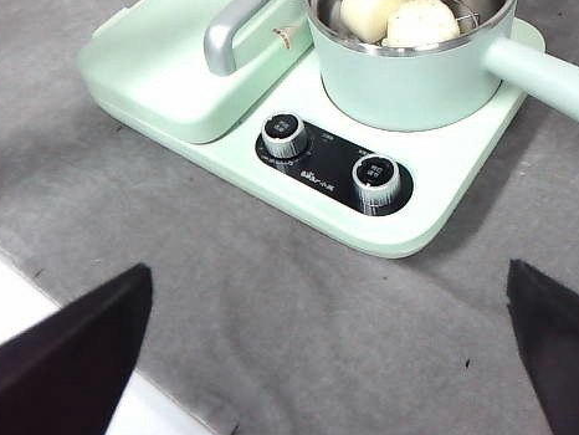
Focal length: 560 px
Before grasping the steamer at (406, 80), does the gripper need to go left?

No.

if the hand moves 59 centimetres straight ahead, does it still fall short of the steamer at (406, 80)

No.

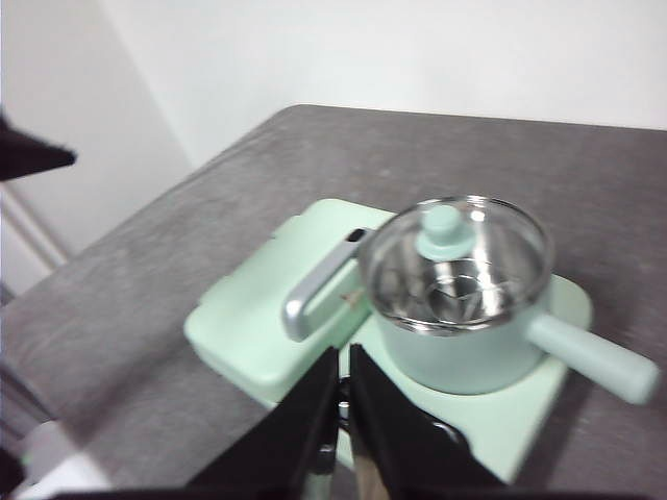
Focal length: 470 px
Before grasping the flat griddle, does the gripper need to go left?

Yes.

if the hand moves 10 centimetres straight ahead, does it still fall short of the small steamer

Yes.

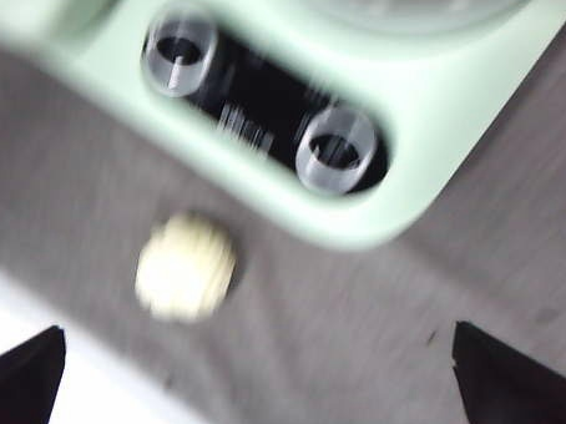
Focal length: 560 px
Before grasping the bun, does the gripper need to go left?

Yes.

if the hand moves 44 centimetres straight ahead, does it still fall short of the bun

No.

